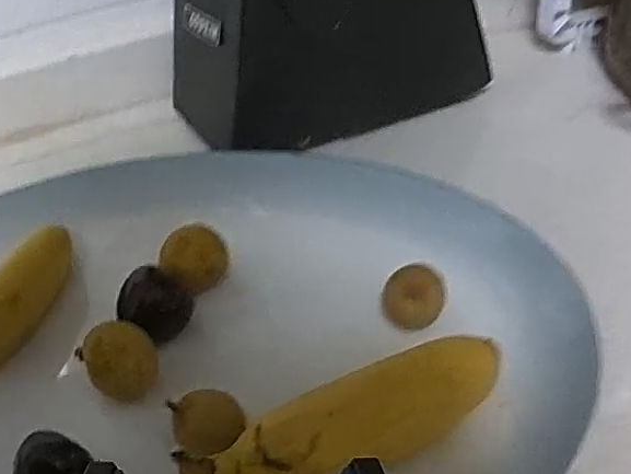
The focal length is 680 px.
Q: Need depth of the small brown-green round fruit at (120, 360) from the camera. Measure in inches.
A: ~8.7 inches
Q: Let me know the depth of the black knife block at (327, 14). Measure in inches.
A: ~11.5 inches
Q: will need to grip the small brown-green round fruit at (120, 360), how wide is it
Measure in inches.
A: ~1.0 inches
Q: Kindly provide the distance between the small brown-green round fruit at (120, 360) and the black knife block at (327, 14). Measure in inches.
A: ~7.4 inches
